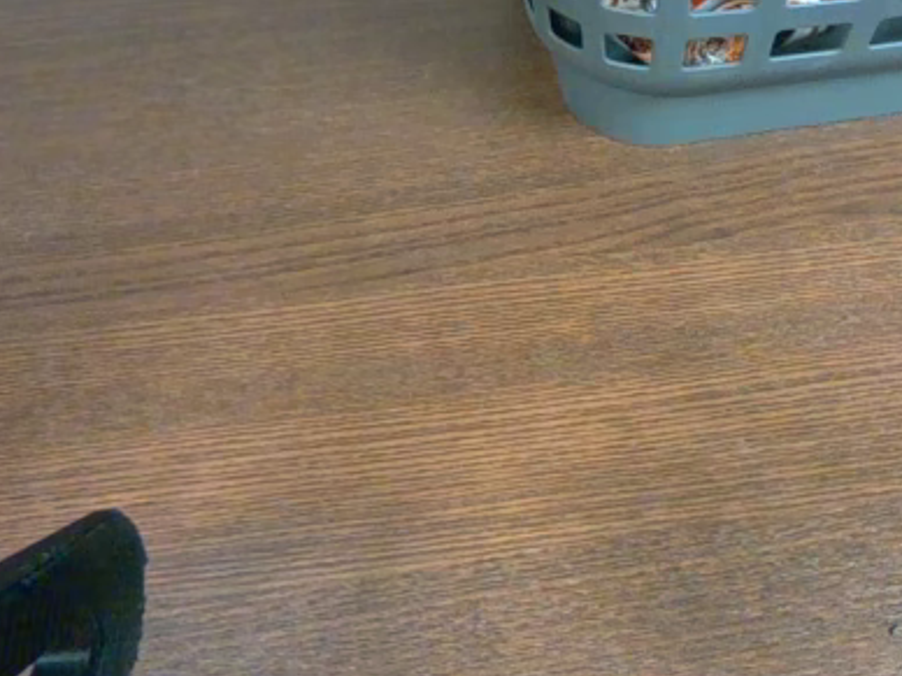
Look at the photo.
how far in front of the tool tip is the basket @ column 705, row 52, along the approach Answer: Roughly 19.4 cm.
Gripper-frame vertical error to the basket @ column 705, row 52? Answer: Up 3.0 cm.
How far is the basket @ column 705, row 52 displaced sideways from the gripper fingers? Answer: Right 5.0 cm.
